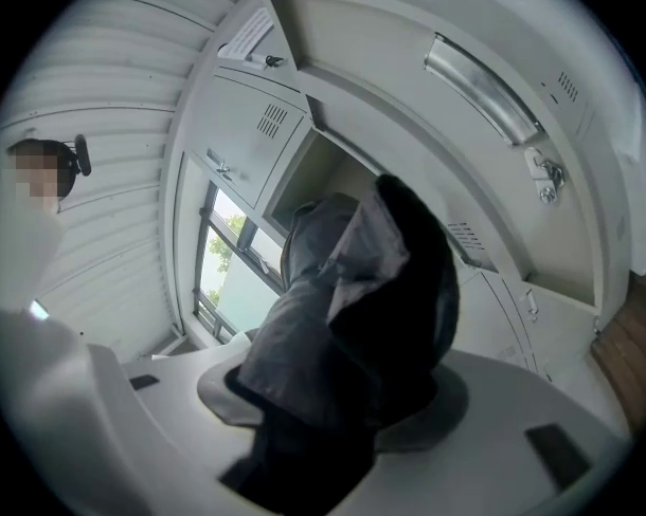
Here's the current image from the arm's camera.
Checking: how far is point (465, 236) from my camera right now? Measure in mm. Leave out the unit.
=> 209
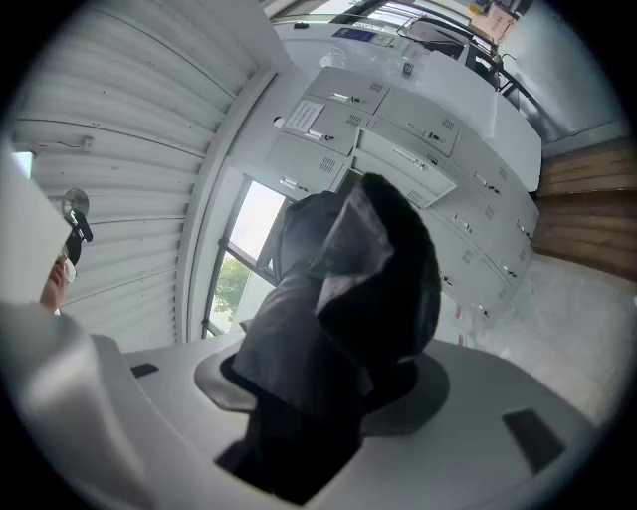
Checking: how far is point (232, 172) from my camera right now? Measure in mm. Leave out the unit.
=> 1370
